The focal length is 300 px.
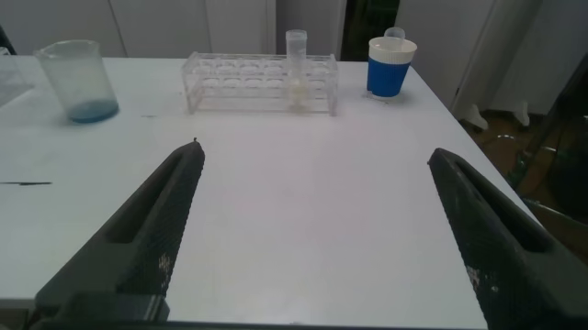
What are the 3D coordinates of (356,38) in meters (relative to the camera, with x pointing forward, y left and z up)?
(2.668, -0.578, 1.172)

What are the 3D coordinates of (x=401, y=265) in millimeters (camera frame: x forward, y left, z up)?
(277, -102, -91)

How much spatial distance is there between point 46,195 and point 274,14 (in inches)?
36.36

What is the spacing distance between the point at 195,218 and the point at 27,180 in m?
0.226

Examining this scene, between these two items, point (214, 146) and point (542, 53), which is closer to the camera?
point (214, 146)

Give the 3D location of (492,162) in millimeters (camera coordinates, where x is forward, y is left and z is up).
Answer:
(1507, -1025, 29)

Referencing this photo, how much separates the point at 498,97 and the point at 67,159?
2143 mm

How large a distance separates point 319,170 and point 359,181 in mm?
52

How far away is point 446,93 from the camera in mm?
1580

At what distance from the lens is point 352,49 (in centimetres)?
267.5

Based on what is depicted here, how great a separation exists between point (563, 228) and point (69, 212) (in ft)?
5.276

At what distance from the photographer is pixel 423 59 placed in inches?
59.23

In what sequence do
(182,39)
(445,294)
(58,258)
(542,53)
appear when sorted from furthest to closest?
(542,53), (182,39), (58,258), (445,294)

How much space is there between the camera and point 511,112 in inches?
72.50

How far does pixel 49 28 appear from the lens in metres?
1.228

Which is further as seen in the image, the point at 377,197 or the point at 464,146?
the point at 464,146

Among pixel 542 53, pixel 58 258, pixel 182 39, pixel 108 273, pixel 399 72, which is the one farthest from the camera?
pixel 542 53

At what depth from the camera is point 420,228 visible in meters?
0.310

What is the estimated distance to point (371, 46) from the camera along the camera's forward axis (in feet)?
1.608

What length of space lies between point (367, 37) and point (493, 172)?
8.352ft

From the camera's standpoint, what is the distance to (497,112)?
1.860m

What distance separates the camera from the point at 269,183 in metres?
0.358

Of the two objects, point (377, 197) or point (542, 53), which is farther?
point (542, 53)
